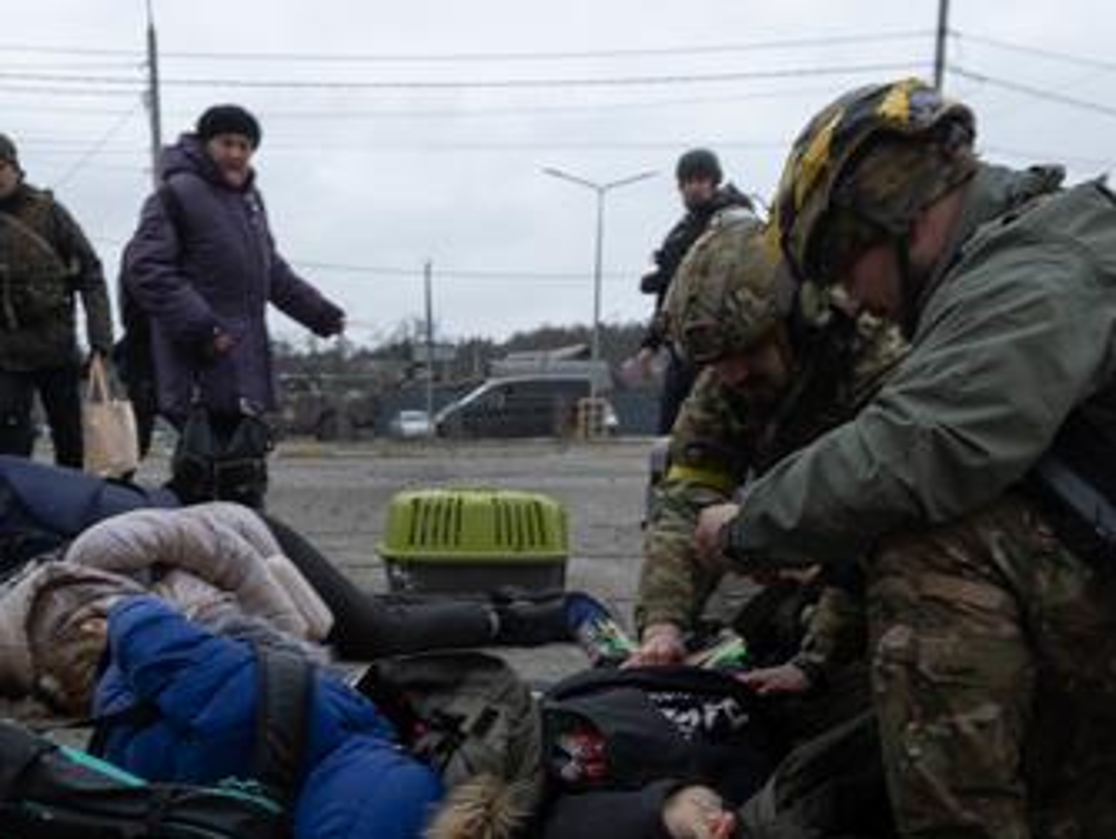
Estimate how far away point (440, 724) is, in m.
2.726
